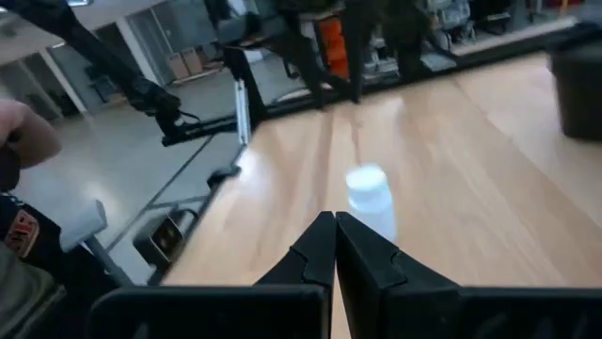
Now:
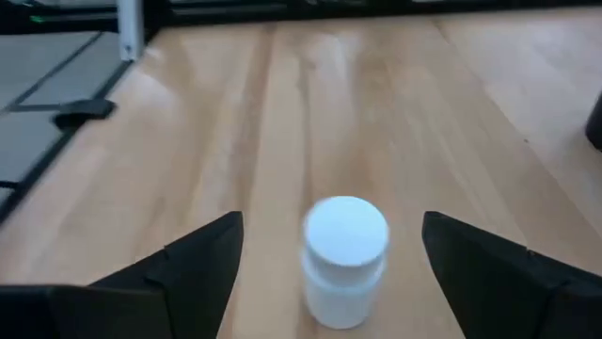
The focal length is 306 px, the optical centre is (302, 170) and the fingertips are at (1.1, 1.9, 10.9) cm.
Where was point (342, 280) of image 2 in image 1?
[365, 201]
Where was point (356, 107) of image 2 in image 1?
[394, 146]
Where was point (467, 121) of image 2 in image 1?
[469, 138]
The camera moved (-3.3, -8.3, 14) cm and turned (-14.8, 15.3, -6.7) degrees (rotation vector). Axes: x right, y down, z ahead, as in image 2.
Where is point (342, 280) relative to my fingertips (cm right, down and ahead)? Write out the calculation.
Same point in image 1: (365, 201)
Lens distortion: small
Without the rotation = (365, 201) rotated by (14.8, -15.3, 6.7) degrees = (283, 124)
Disparity in y = 124 - 280 = -156 px
Pixels from centre = 124 - 170 = -46 px
Depth = (focal length · move down - pixels from centre · move ahead) / disparity = (306 · (-8.3) - (-46) · 14) / (-156) = (-2539.8 - (-644)) / (-156) = -1895.8 / (-156) = 12.2 cm
Right of the camera = (x - centre x) · depth / focal length = (342 - 302) · 12.2 / 306 = 1.6 cm
Down from the camera = (y - centre y) · depth / focal length = (280 - 170) · 12.2 / 306 = 4.4 cm
From the fingertips = (right, down, depth) - fingertips = (1.6, 4.4, 12.2) - (1.1, 1.9, 10.9) = (0.5, 2.5, 1.3) cm
Would closing now pinch that exact spot? no
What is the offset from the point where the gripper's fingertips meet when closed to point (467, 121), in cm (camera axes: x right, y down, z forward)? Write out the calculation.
Same point in image 1: (469, 138)
Lens distortion: small
Without the rotation = (469, 138) rotated by (14.8, -15.3, 6.7) degrees = (387, 76)
Disparity in x = 387 - 467 = -80 px
Pixels from centre = 387 - 302 = 85 px
Depth = (focal length · move right - pixels from centre · move ahead) / disparity = (306 · (-3.3) - 85 · 14) / (-80) = (-1009.8 - 1190) / (-80) = -2199.8 / (-80) = 27.5 cm
Right of the camera ≈ 15.0 cm
Down from the camera ≈ -4.4 cm
From the fingertips = (right, down, depth) - fingertips = (15.0, -4.4, 27.5) - (1.1, 1.9, 10.9) = (13.9, -6.3, 16.6) cm
Would closing now pinch that exact spot? no
